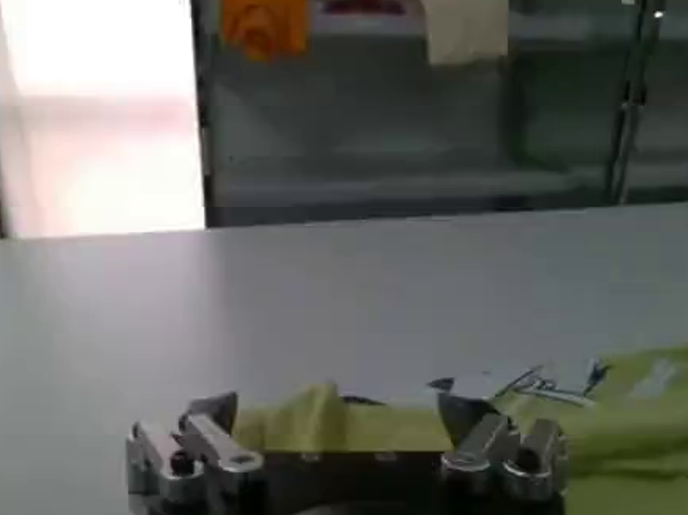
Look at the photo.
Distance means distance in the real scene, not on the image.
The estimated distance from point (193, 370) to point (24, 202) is 1.61 metres.
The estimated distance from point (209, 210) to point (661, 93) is 1.58 metres.
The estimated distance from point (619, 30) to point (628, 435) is 1.24 metres.
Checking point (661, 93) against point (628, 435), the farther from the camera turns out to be point (661, 93).
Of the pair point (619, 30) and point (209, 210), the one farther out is point (619, 30).
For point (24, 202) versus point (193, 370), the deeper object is point (24, 202).
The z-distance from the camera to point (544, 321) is 0.41 metres.
